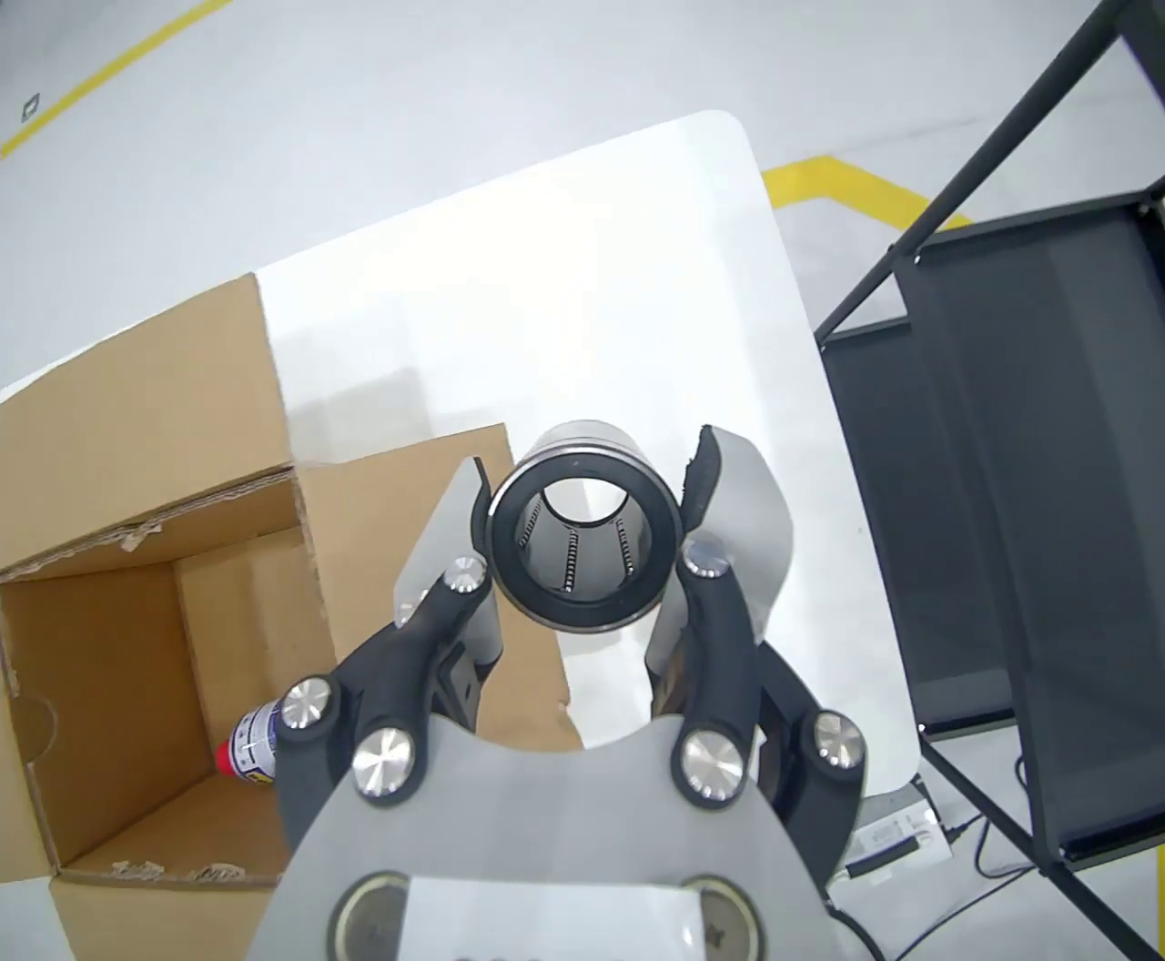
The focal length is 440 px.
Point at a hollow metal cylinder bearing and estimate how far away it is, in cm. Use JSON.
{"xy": [580, 575], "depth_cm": 12.5}
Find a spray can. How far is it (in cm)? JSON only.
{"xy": [248, 752], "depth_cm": 33.3}
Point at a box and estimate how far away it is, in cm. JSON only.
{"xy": [179, 571], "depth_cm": 42.5}
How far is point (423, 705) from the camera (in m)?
0.069
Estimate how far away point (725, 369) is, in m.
0.360
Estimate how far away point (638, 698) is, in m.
0.360
